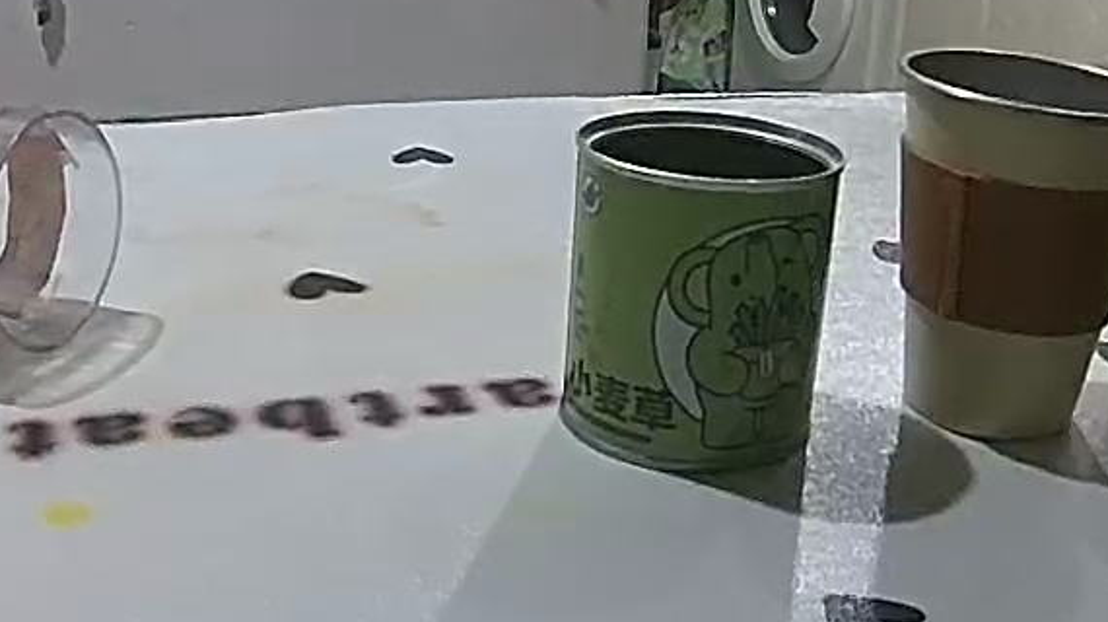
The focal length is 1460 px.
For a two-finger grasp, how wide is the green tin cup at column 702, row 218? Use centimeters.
6.8

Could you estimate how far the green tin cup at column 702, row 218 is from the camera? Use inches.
14.3

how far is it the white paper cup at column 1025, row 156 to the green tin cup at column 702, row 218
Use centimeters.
9.1

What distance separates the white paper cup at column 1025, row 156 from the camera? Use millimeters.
368

